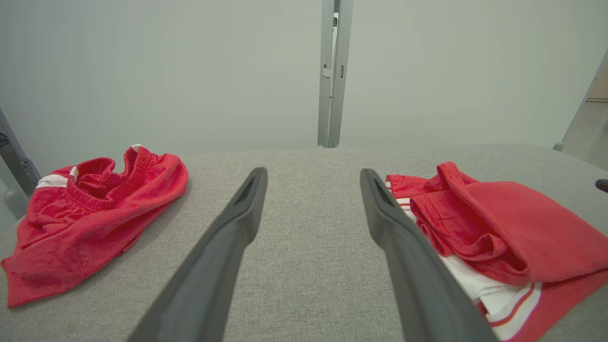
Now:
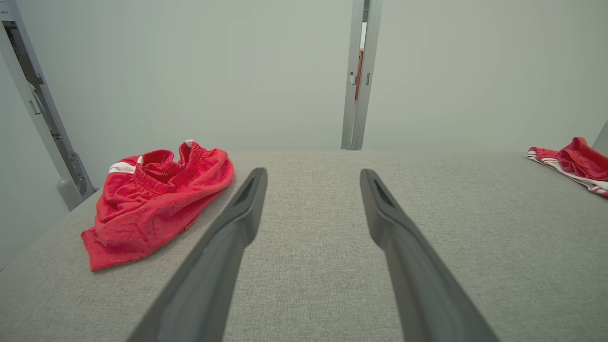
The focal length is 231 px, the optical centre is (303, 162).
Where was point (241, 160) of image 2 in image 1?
[200, 164]
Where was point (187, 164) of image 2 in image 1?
[131, 173]
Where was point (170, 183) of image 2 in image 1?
[107, 197]
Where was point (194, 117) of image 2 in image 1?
[157, 116]
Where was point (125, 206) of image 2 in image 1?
[49, 229]
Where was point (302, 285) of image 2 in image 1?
[255, 315]
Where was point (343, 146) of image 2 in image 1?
[319, 143]
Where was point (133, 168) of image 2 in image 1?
[66, 181]
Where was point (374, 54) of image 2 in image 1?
[347, 45]
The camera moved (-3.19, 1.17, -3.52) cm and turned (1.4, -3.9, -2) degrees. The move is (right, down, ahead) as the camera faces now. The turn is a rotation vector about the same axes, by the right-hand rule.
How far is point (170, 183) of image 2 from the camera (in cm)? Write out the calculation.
Match in image 1: (107, 197)
Lens distortion: too large to triangulate
Estimated depth ≈ 32.0 cm
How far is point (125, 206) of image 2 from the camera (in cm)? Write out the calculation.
Match in image 1: (49, 229)
Lens distortion: too large to triangulate
Estimated depth ≈ 26.7 cm
